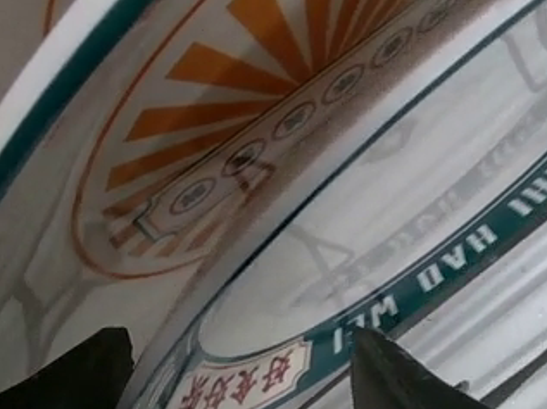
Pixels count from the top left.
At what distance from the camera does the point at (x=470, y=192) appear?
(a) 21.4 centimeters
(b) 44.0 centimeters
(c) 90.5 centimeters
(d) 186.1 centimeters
a
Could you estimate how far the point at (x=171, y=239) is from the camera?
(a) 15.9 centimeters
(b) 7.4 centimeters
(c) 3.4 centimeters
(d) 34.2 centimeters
a
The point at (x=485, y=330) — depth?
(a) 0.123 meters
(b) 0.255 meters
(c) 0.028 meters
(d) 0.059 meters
b
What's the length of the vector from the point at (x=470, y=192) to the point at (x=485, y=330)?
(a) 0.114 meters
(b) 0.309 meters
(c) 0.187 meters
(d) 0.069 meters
d
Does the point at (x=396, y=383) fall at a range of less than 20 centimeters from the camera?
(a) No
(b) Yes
b
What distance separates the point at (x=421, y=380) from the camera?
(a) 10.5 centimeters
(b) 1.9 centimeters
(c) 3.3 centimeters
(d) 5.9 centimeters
a
